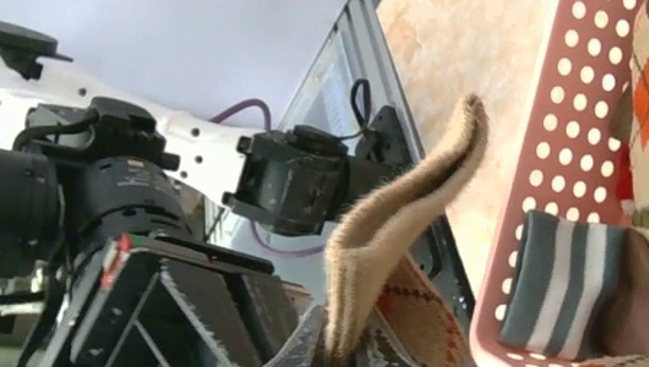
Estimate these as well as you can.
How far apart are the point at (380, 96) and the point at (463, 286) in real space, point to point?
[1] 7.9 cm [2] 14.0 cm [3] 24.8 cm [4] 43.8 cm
3

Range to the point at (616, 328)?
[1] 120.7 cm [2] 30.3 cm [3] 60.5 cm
2

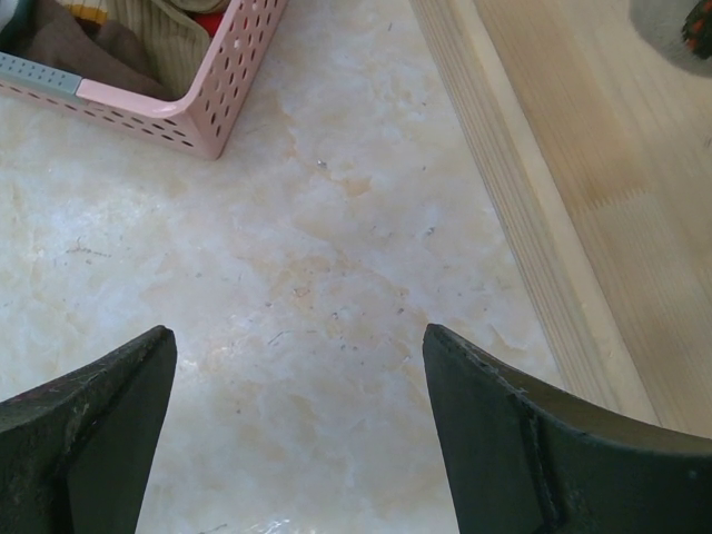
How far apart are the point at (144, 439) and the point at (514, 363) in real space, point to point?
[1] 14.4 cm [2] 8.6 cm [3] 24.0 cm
3

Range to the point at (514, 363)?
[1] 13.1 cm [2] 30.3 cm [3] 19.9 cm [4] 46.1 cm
2

